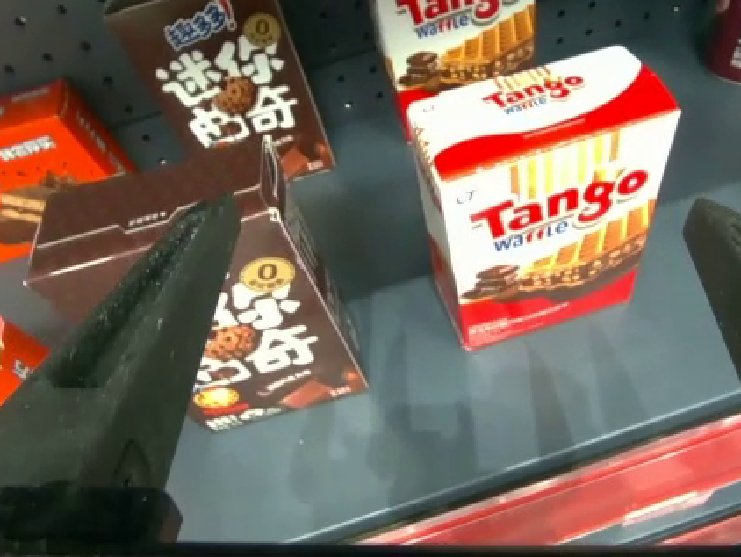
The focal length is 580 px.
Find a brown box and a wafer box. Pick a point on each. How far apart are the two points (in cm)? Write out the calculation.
Brown box: at (192, 13), depth: about 31.5 cm
Wafer box: at (543, 143), depth: about 21.4 cm
Gap in the image plane: about 19.3 cm
Depth gap = 31.5 - 21.4 = 10.1 cm
Straight-line distance = sqrt(gap in the image plane^2 + depth gap^2) = sqrt(19.3^2 + 10.1^2) = 21.8 cm
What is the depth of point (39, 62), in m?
0.361
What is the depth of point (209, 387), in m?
0.270
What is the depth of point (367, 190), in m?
0.407
